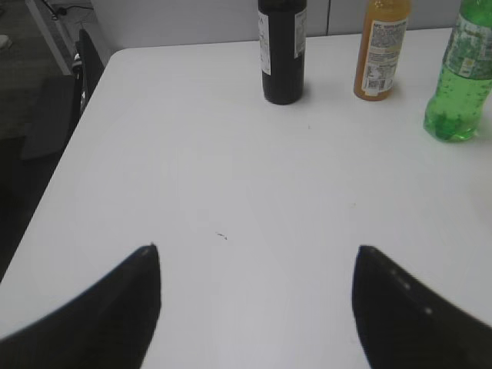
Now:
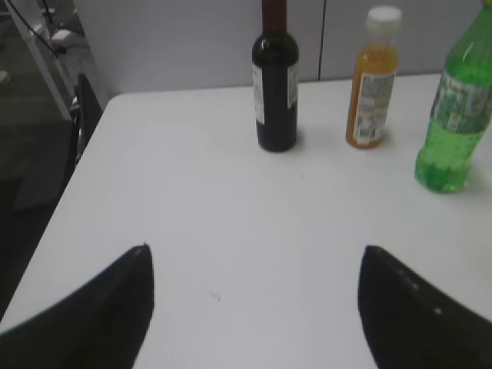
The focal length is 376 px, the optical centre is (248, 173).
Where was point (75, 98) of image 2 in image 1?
[77, 55]
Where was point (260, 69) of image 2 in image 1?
[266, 17]
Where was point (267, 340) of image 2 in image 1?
[273, 282]
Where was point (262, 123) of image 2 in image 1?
[268, 74]
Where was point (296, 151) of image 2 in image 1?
[303, 103]
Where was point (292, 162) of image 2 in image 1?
[299, 115]
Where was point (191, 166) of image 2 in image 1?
[197, 120]
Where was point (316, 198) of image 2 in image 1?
[322, 150]
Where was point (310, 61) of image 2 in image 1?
[319, 13]
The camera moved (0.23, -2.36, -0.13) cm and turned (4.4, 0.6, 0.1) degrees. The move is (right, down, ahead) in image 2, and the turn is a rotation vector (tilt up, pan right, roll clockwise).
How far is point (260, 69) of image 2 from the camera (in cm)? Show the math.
In image 1: (266, 17)
Lens distortion: small
Without the rotation = (266, 17) rotated by (-4.4, -0.6, -0.1) degrees = (261, 50)
Disparity in y = 50 - 69 = -19 px
Pixels from centre = 50 - 173 = -123 px
Depth = (focal length * move down - pixels from centre * move ahead) / disparity = (376 * (-2.36) - (-123) * (-0.13)) / (-19) = (-887.36 - 15.99) / (-19) = -903.35 / (-19) = 47.5 cm
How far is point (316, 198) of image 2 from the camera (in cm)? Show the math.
In image 1: (322, 150)
Lens distortion: small
Without the rotation = (322, 150) rotated by (-4.4, -0.6, -0.1) degrees = (318, 179)
Disparity in y = 179 - 198 = -19 px
Pixels from centre = 179 - 173 = 6 px
Depth = (focal length * move down - pixels from centre * move ahead) / disparity = (376 * (-2.36) - 6 * (-0.13)) / (-19) = (-887.36 - (-0.78)) / (-19) = -886.58 / (-19) = 46.7 cm
